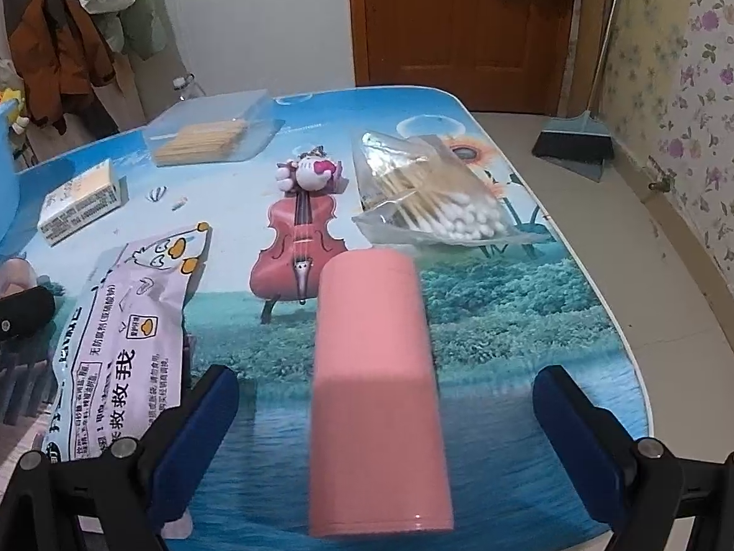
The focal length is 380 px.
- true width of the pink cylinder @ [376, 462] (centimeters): 3
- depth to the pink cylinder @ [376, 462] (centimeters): 8
